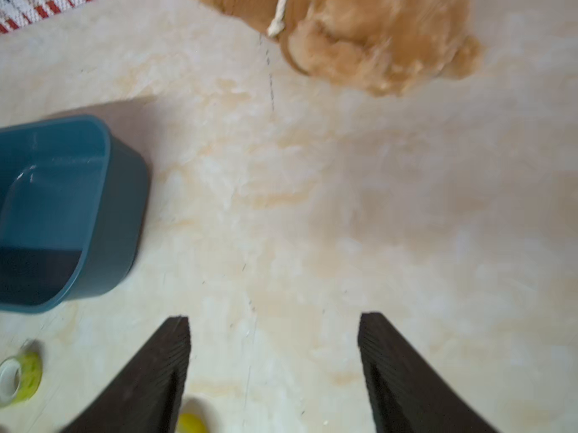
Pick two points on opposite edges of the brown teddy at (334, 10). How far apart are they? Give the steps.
True size ~ 16.0 cm
Edges: (219, 10), (470, 10)
Size in pixels = 470 - 219 = 251 px
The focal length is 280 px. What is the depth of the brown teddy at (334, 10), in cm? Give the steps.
Distance from the camera = focal length * true size / size in pixels = 280 * 16.0 / 251 = 17.8 cm
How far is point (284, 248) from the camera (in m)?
0.244
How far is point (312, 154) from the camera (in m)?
0.262
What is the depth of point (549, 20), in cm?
23.0
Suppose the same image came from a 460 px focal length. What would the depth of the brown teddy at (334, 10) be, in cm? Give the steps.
Distance from the camera = focal length * true size / size in pixels = 460 * 16.0 / 251 = 29.3 cm
